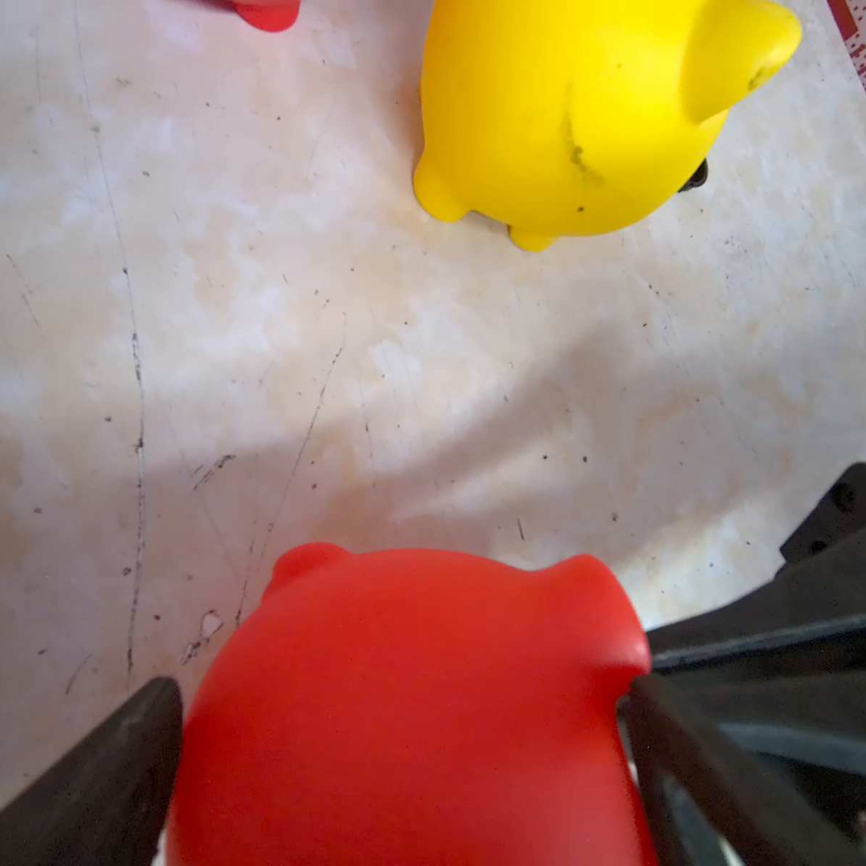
What lateral correction lines the TCP up with the yellow piggy bank, in mm? Tell me briefly.
Answer:
Looks like 55 millimeters right.
In the direction the gripper is pointing, how far off is the yellow piggy bank, in mm? Tell me briefly.
Answer:
Approximately 114 millimeters.
In the tool frame, what's the up-or-down component of the offset to the yellow piggy bank from the tool axis, in mm? Tell me briefly.
Answer:
Nudge it 105 millimeters up.
